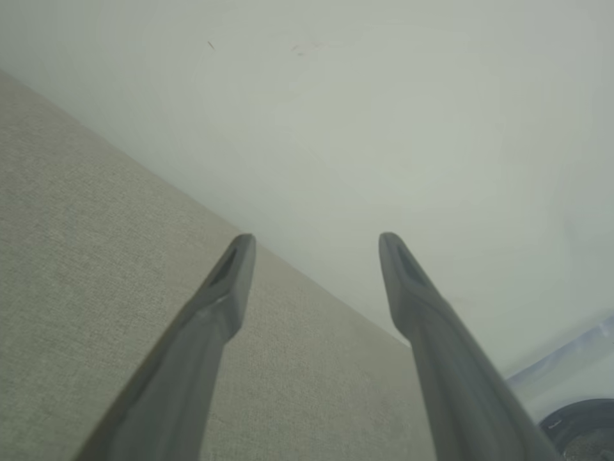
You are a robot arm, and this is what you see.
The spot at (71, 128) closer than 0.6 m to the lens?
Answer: yep
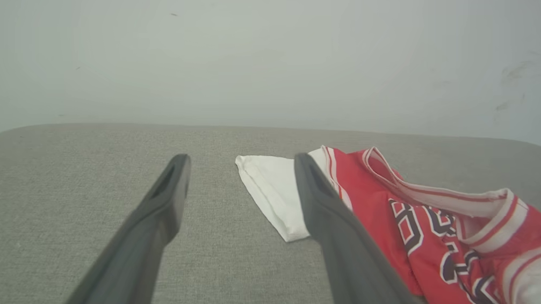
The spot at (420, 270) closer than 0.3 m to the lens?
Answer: yep
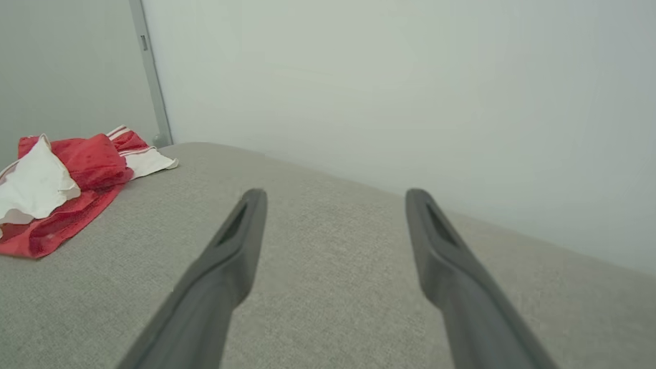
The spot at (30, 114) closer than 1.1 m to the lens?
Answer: yep
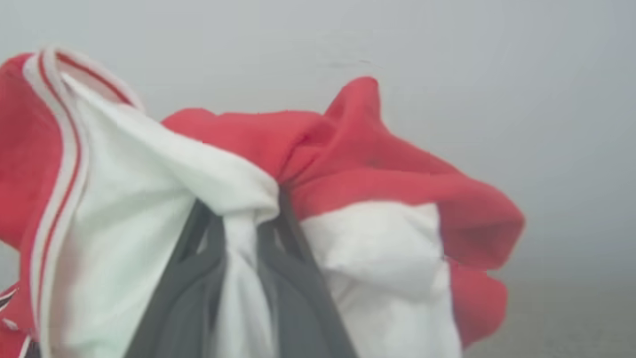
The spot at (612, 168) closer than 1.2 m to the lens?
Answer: yep
